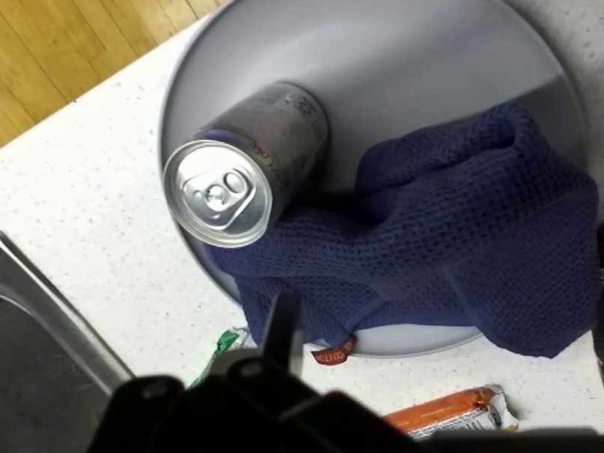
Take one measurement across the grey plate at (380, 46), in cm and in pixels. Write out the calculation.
Physical size ≈ 22.9 cm
Opposite edges: (168, 88), (571, 88)
Apparent size = 571 − 168 = 403 px
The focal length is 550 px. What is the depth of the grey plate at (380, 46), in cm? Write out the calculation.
Depth = focal length × physical size / apparent size = 550 × 22.9 / 403 = 31.3 cm
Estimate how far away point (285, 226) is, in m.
0.289
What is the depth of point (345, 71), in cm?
31.8
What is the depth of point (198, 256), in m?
0.388
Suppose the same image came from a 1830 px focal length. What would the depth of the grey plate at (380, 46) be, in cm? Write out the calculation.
Depth = focal length × physical size / apparent size = 1830 × 22.9 / 403 = 104.0 cm
